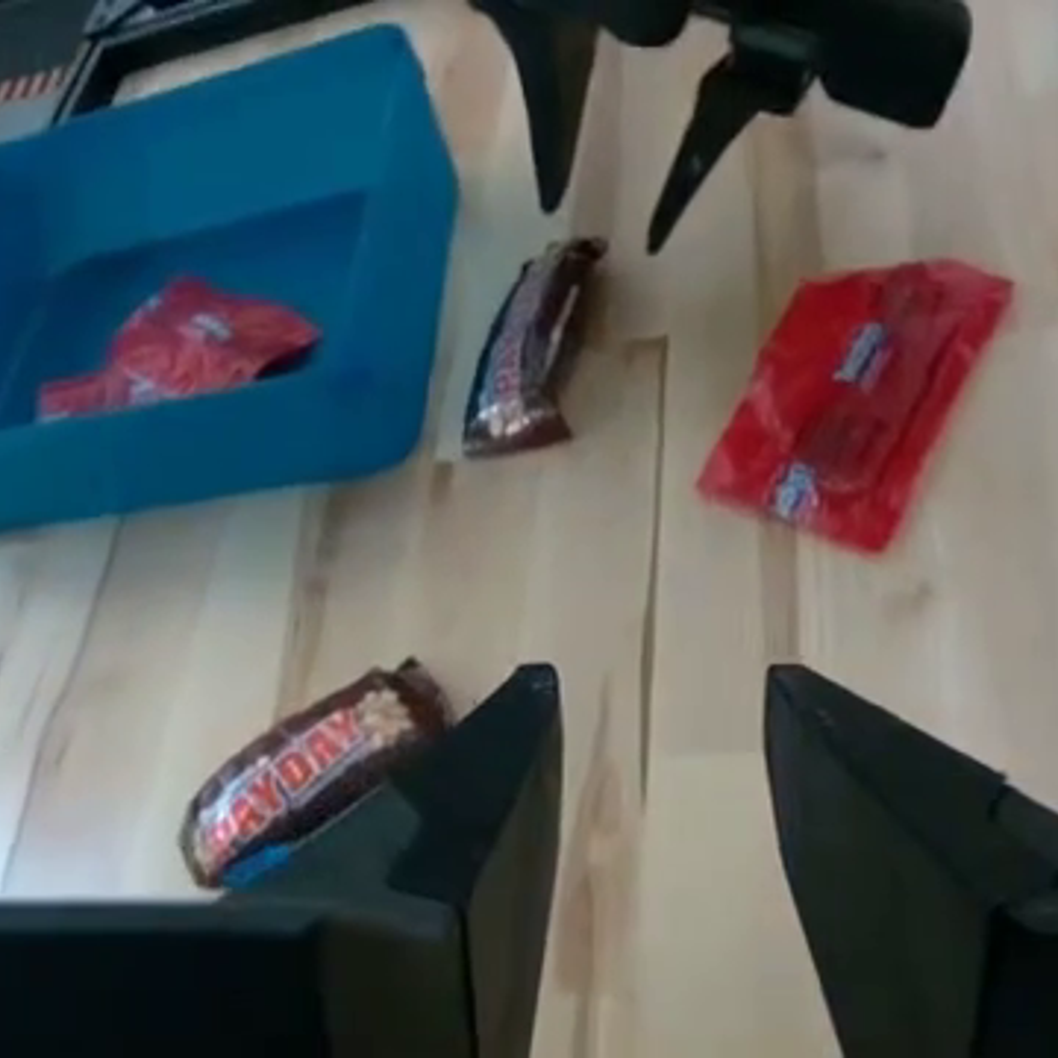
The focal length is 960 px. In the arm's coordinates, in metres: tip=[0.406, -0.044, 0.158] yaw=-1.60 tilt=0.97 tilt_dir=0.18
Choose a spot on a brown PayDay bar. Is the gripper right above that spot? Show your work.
Brown PayDay bar: at (307, 771)
Spot straight below the gripper: (808, 954)
Offset right in the picture ≈ -0.135 m
Offset up in the picture ≈ 0.052 m
Picture right, in the arm's axes = (cos(yaw), sin(yaw)) = (cos(-1.60), sin(-1.60)) = (-0.029, -1.000)
Picture up, in the arm's axes = (-sin(yaw), cos(yaw)) = (1.000, -0.029)
Move = offset right × picture right + offset up × picture up = -0.135 × (-0.029, -1.000) + 0.052 × (1.000, -0.029) = (0.056, 0.133) m
Goal = tip + move = (0.406, -0.044) + (0.056, 0.133) = (0.462, 0.089) m
Length of the move = √(0.056² + 0.133²) = 0.144 m
Lined up (within 0.02 m)? 0.144 ≥ 0.02, so no
